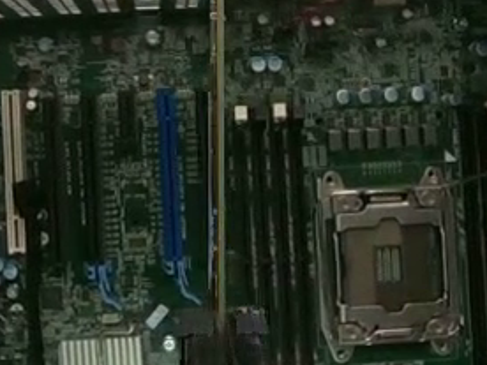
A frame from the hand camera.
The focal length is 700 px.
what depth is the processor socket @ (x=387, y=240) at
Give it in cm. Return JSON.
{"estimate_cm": 37.7}

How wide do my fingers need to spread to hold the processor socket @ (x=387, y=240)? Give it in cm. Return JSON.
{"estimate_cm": 7.5}

